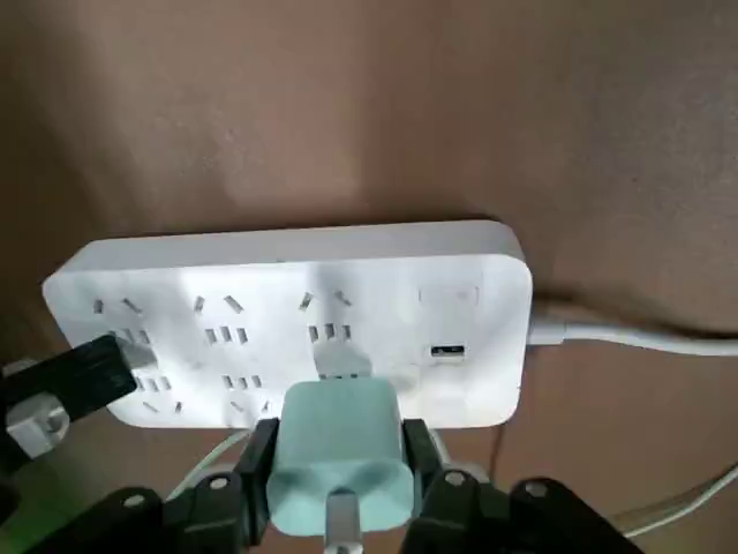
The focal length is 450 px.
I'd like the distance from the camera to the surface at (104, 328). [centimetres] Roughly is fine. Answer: 17
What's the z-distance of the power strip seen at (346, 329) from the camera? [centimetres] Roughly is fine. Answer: 17
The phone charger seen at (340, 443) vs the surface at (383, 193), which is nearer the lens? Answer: phone charger seen at (340, 443)
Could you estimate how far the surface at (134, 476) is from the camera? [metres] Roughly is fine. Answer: 0.27
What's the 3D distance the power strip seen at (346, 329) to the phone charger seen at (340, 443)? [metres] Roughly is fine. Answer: 0.05
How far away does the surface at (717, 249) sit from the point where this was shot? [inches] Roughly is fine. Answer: 7
